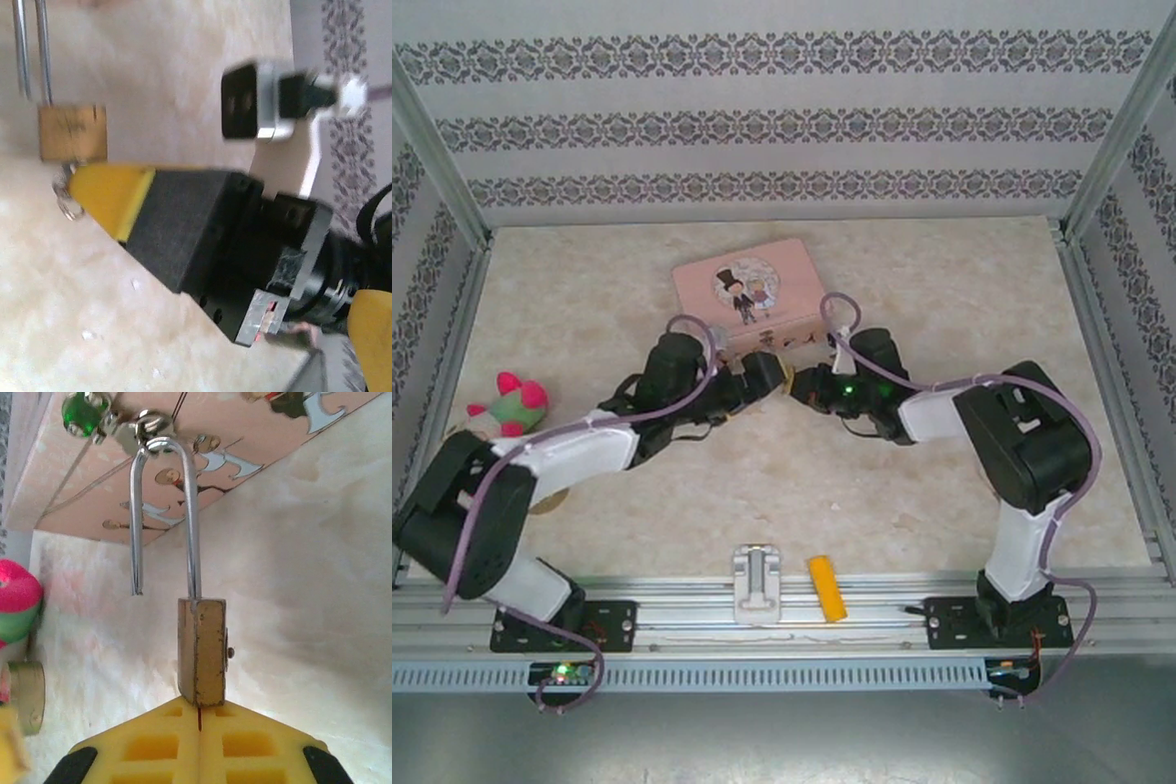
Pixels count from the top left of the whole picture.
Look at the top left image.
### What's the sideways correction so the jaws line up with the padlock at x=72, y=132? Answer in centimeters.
4.2 cm left

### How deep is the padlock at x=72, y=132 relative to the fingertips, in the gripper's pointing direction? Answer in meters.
0.077 m

